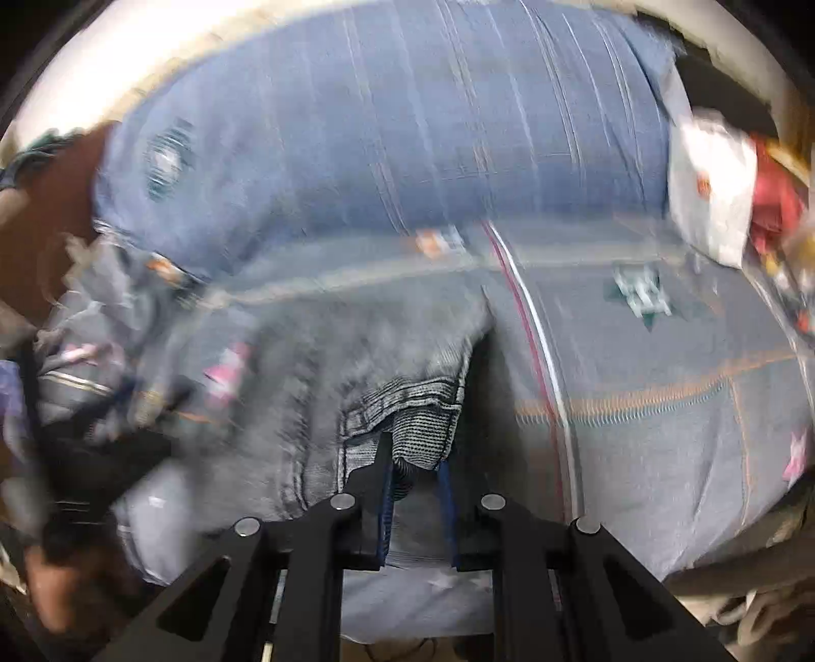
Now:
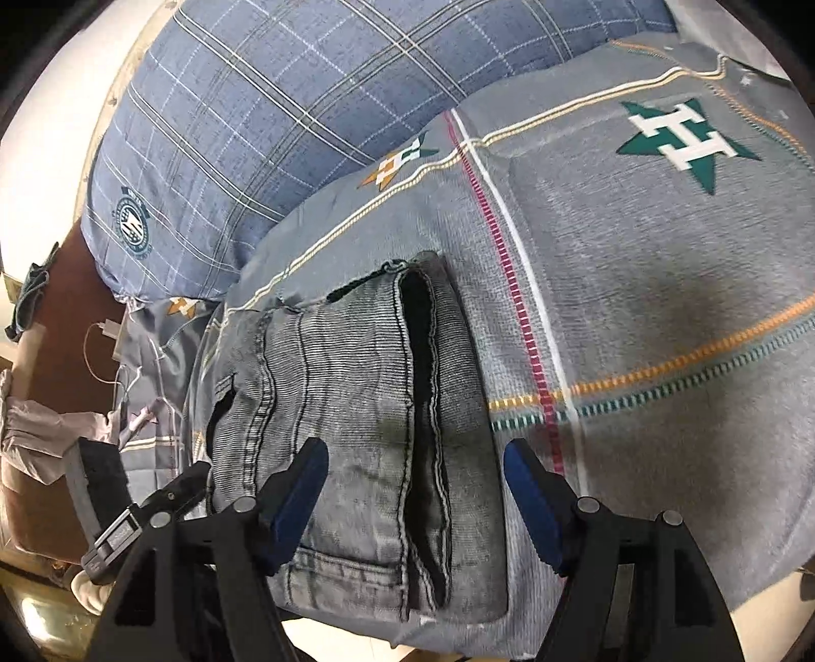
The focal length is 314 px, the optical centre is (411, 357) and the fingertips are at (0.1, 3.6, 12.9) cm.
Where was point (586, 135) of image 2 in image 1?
[588, 283]
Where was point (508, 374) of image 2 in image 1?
[528, 396]
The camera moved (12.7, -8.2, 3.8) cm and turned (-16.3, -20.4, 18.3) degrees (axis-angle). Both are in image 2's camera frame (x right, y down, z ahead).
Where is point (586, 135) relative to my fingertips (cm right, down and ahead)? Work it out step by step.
In image 1: (588, 283)
Lens distortion: large, but it mostly cancels out here
With the camera's turn undone = (588, 283) rotated by (16.3, 20.4, -18.3) degrees = (764, 18)
Parallax in x = 764 - 586 = 178 px
Pixels from centre = 764 - 411 = 353 px
Depth = (focal length * move right - pixels from centre * move ahead) / parallax = (314 * 12.7 - 353 * 3.8) / 178 = (3987.8 - 1341.4) / 178 = 2646.4 / 178 = 14.9 cm
Right of the camera ≈ 12.0 cm
Down from the camera ≈ -15.2 cm
Offset = (right, down, depth) - fingertips = (12.0, -15.2, 14.9) - (0.1, 3.6, 12.9) = (11.9, -18.8, 2.0) cm
Is that point where the fingertips would close? no
